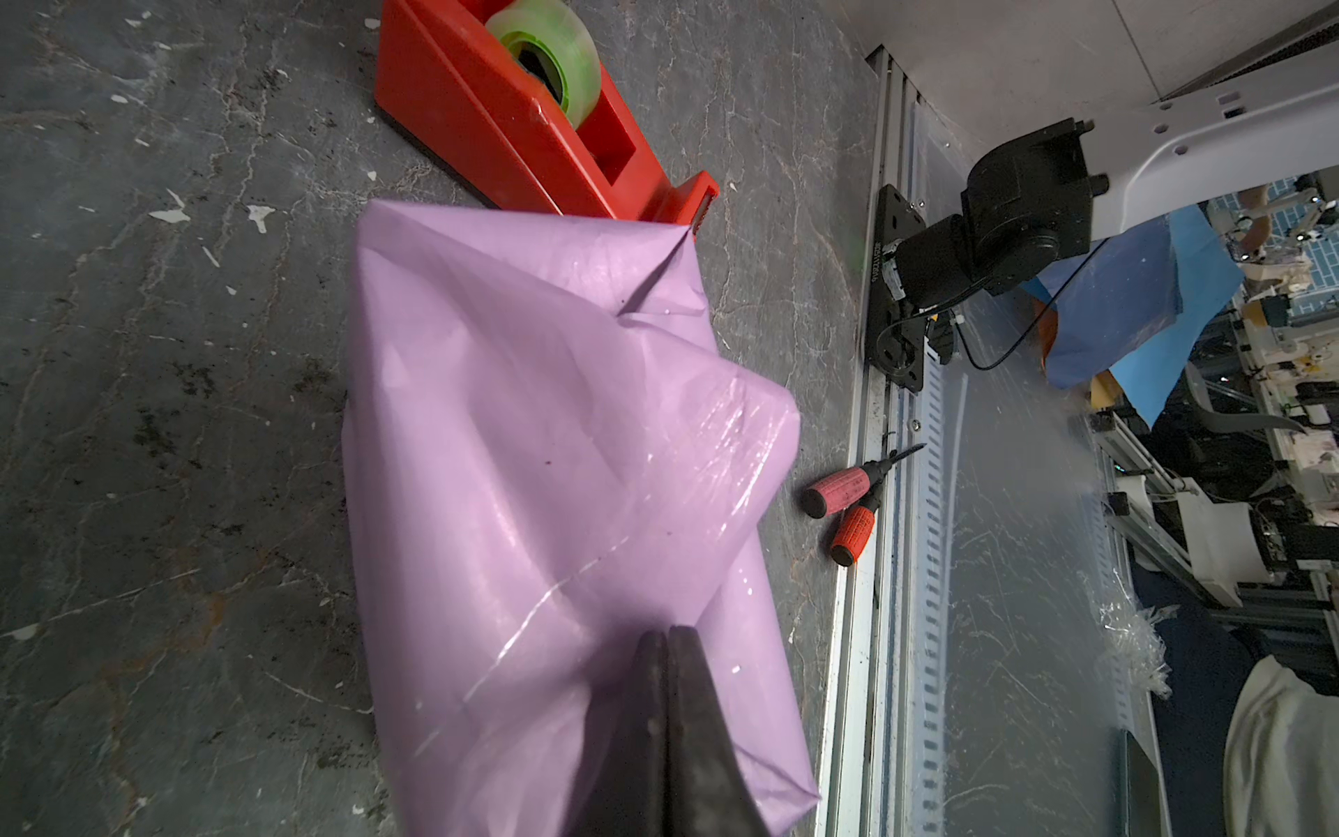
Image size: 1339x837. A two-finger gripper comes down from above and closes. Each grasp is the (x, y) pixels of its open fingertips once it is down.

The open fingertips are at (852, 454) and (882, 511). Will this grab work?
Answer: Yes

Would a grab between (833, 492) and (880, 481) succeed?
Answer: No

